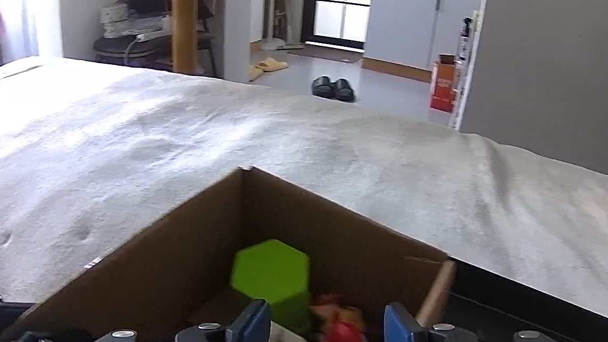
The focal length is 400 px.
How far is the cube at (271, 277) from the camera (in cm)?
23.1
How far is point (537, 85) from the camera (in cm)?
122.9
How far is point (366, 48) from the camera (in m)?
2.492
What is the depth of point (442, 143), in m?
0.565
